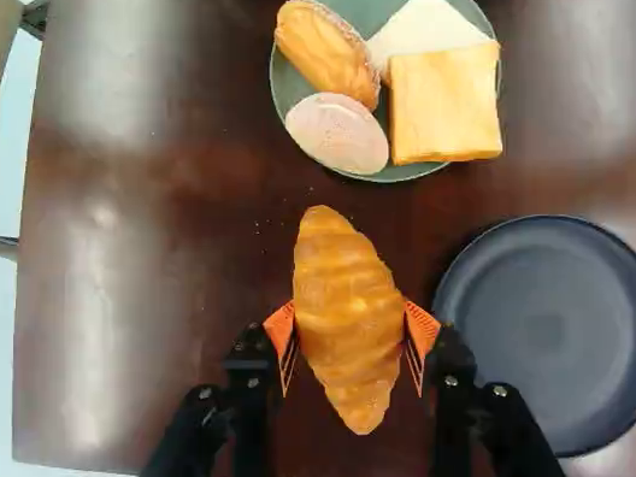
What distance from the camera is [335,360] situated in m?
0.15

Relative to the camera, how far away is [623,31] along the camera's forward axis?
32.0 centimetres

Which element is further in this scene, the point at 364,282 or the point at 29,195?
the point at 29,195

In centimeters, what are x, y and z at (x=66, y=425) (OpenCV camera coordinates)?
(-29.5, 22.1, 34.3)

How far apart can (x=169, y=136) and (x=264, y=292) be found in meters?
0.22

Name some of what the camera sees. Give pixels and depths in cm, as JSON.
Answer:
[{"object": "empty plate", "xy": [553, 331], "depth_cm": 28.2}, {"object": "green plate", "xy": [376, 0], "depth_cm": 35.5}, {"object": "croissant", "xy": [348, 313], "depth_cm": 14.8}]

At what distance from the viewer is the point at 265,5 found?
383 millimetres

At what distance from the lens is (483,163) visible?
32.1 cm

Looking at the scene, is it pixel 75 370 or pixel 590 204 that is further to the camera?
pixel 75 370

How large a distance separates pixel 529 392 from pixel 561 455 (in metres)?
0.07

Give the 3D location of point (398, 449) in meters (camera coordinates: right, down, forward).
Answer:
(0.087, 0.233, 0.288)

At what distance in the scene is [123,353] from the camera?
0.35 m

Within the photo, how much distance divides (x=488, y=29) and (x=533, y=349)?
36.3 centimetres

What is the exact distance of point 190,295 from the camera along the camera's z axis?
0.35 meters

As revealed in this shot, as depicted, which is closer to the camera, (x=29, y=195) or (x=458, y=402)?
(x=458, y=402)

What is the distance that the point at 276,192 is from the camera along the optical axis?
0.35 metres

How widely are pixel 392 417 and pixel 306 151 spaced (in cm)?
30.7

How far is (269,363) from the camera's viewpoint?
12.9cm
